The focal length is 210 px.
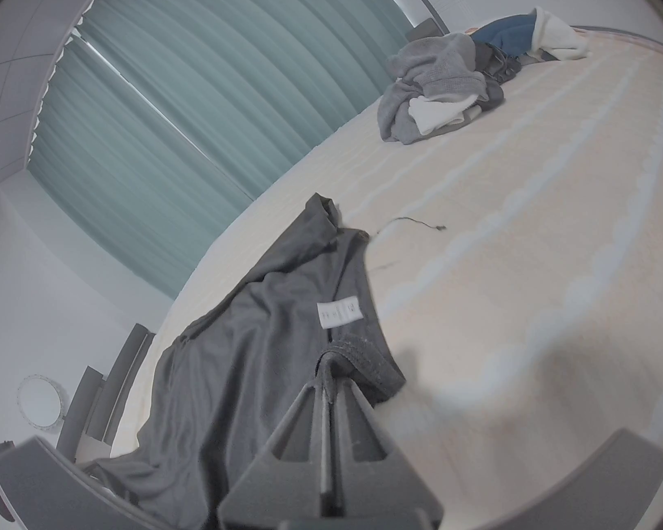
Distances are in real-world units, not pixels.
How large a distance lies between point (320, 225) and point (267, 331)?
4.87 inches

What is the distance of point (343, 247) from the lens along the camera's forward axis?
203 millimetres

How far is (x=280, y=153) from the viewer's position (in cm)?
137.0

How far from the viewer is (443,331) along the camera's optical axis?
109mm

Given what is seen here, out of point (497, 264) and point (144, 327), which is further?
point (144, 327)

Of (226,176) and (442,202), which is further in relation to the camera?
(226,176)

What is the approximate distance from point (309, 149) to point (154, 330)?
2314 mm

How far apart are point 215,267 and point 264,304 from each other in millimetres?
536

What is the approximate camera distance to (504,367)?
0.077m

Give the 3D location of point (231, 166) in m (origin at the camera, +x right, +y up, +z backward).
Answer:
(-0.732, 0.725, -1.378)

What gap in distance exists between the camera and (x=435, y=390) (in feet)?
0.302

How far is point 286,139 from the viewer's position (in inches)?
51.70

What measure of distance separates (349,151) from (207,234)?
163.3cm

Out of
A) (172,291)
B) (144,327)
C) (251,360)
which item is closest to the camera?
(251,360)

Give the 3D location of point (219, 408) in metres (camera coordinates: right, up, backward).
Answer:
(-0.111, -0.142, -0.167)

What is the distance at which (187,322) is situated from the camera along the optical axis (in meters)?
0.486

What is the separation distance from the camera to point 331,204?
11.69 inches

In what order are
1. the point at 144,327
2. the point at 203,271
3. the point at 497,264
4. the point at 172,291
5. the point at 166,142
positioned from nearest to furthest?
the point at 497,264, the point at 203,271, the point at 166,142, the point at 144,327, the point at 172,291

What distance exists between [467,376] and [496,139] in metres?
0.235

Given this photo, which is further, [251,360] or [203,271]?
[203,271]

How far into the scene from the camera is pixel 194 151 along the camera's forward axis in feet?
4.144

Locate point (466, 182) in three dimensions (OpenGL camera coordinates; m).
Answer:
(0.124, 0.076, -0.167)

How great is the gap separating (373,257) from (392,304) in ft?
0.183
